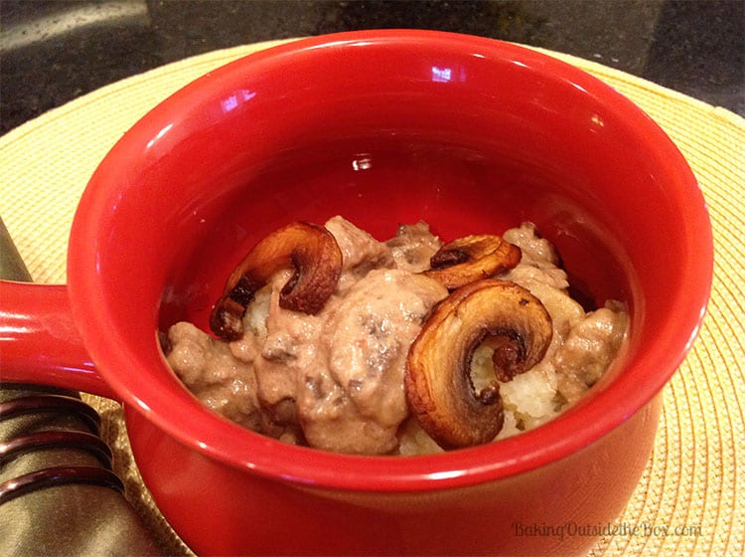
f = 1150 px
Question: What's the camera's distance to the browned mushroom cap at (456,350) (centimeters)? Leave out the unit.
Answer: 24

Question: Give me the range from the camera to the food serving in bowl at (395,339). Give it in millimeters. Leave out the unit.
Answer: 246

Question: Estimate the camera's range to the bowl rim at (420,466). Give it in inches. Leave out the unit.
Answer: 8

